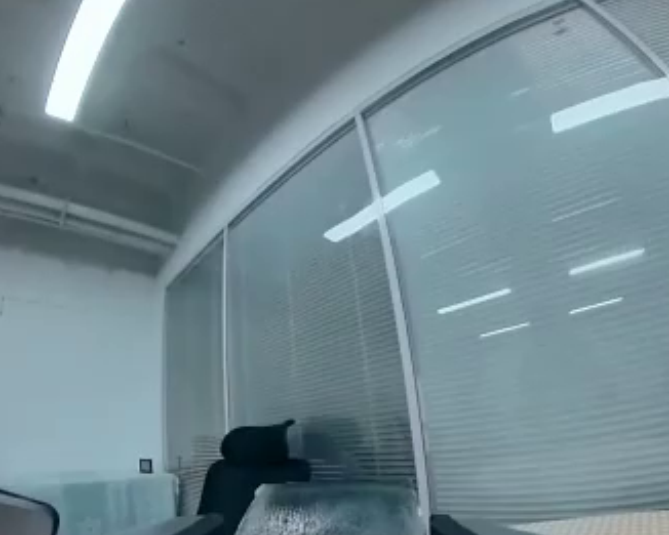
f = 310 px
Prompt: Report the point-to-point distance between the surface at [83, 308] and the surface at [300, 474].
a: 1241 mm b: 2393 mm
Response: b

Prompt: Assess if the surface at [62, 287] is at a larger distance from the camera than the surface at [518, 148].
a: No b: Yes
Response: b

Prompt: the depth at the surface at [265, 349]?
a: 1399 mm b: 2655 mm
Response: a

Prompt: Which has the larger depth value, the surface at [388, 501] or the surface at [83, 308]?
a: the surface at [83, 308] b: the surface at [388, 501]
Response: a

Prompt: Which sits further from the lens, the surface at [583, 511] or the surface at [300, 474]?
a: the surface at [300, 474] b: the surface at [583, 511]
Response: a

